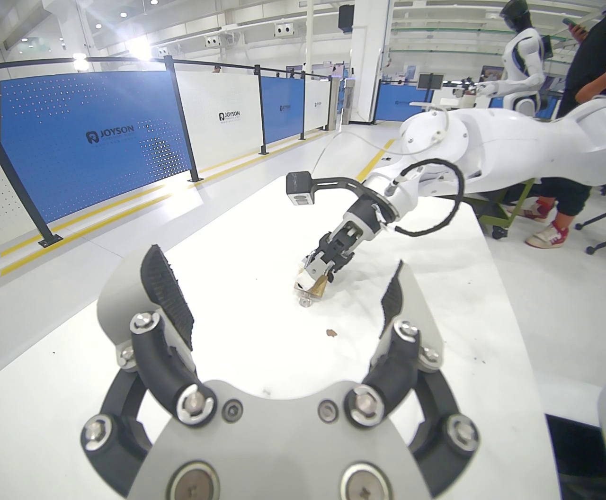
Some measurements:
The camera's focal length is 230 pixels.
Seen from the camera, the spot at x=358, y=66 lies at a depth of 173 inches.
Going straight from the spot at x=346, y=250 to the spot at x=89, y=227 covers 86 inches.
From the viewpoint of this photo, the spot at x=346, y=250 is 12 inches away.
The camera is separated from the spot at x=89, y=227 by 68 inches.
Relative to the camera, the spot at x=309, y=30 is deeper than the spot at x=289, y=274 by 153 inches.
